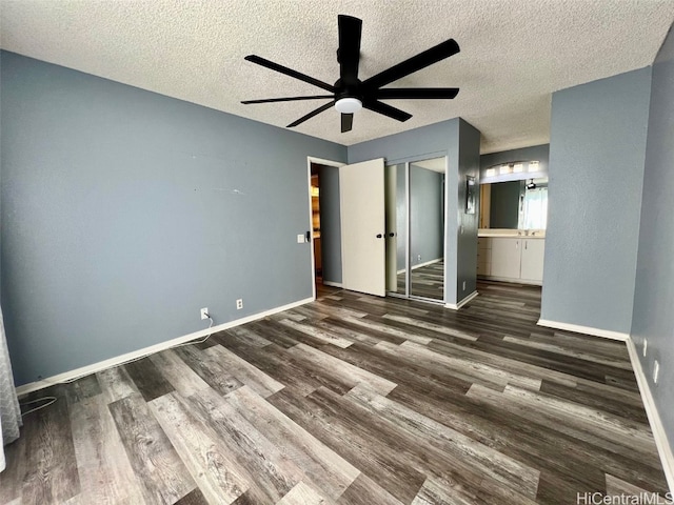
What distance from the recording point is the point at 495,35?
186 centimetres

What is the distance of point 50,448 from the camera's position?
1533mm

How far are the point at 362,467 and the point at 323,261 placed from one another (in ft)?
13.2

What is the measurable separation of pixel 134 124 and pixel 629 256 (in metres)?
4.72

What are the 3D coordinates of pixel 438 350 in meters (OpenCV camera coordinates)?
(0.96, 0.93, 2.53)

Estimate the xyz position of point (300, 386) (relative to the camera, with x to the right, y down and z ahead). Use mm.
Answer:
(-278, 1027, 2051)

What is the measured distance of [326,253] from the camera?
202 inches

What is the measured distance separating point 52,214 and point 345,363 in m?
2.65

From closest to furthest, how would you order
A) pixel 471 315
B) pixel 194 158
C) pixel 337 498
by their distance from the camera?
pixel 337 498 < pixel 194 158 < pixel 471 315

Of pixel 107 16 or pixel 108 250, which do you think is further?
pixel 108 250

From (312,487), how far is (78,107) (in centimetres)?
317

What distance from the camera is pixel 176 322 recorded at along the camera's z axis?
279cm

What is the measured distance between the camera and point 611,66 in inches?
90.5

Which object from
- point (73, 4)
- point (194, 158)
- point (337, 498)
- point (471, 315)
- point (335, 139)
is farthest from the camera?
point (335, 139)

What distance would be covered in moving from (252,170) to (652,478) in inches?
152

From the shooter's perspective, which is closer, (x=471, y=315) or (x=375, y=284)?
(x=471, y=315)

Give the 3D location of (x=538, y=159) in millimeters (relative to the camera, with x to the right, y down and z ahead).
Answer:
(3687, -1704, 4902)

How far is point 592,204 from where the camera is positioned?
104 inches

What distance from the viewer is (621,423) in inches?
62.7

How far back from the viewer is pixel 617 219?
251cm

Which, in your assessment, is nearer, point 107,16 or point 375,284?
point 107,16

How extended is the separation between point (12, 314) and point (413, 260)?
5060 millimetres

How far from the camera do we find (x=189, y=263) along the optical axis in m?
2.86
